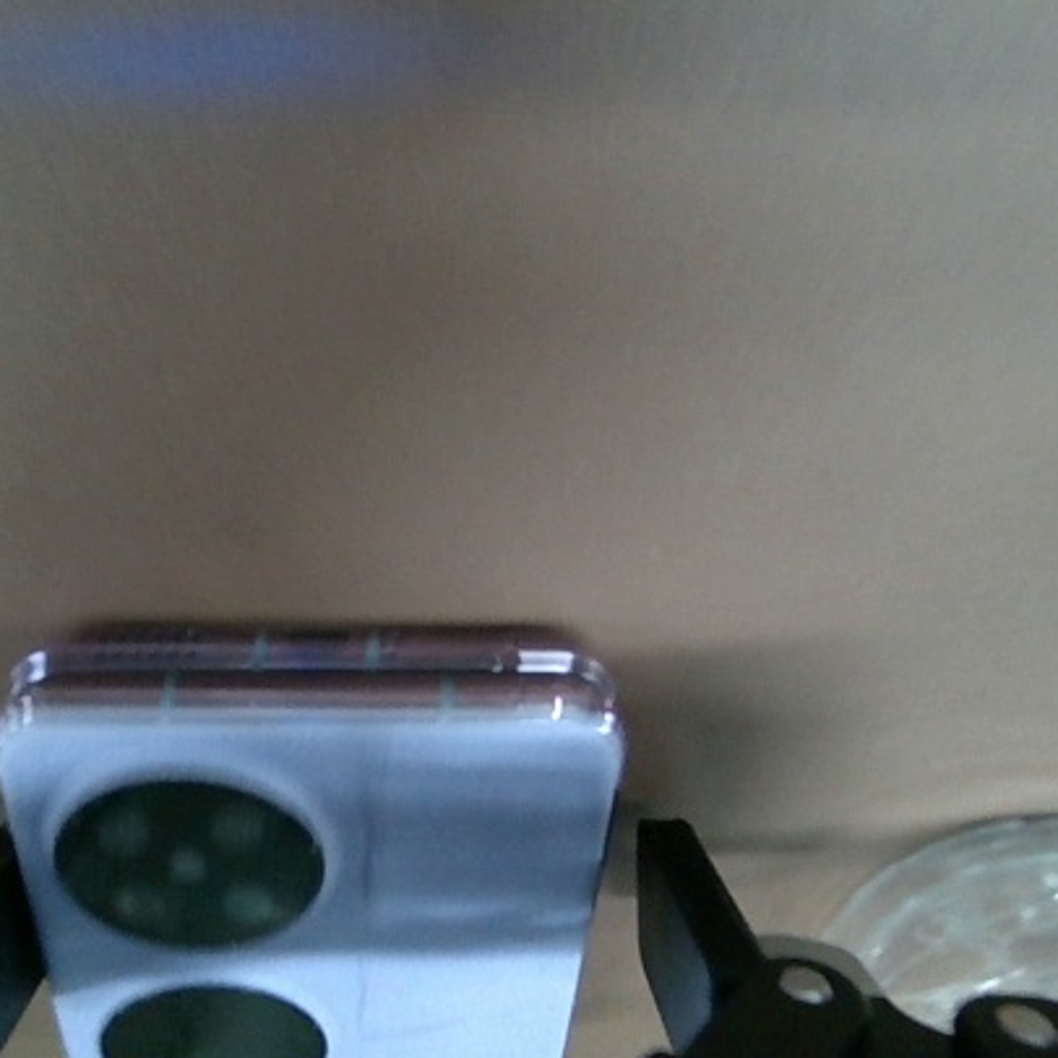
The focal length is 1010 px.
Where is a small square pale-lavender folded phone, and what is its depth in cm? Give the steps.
Position in the image: (311, 884)
Edge pixels: (19, 861), (603, 861)
Size in pixels = 603 - 19 = 584 px
Actual size ≈ 7.4 cm
Depth = focal length × actual size / size in pixels = 1010 × 7.4 / 584 = 12.8 cm
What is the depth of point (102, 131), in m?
0.09
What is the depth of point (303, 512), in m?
0.11
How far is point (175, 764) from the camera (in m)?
0.12
